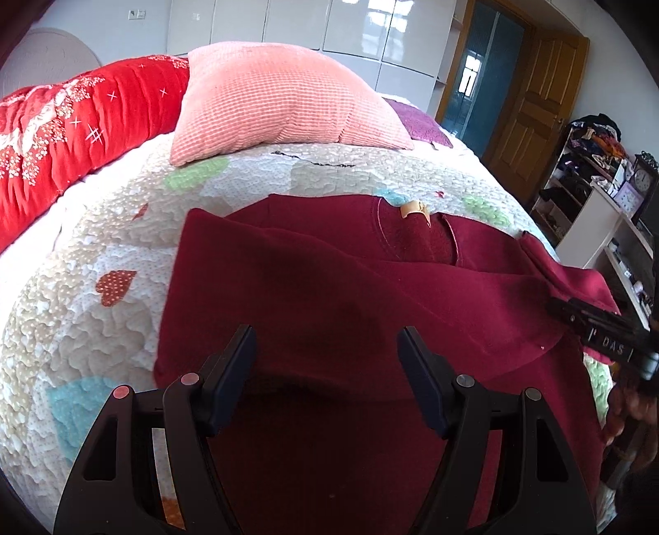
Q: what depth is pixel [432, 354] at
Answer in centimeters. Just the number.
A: 8.9
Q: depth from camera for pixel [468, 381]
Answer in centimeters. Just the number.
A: 7.0
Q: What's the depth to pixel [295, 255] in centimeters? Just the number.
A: 17.6
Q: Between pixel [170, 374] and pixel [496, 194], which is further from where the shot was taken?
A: pixel [496, 194]
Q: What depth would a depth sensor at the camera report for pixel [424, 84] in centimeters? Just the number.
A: 139.7
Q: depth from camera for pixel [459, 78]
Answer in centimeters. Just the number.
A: 186.5
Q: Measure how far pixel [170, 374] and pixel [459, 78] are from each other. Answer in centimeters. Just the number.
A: 314.4
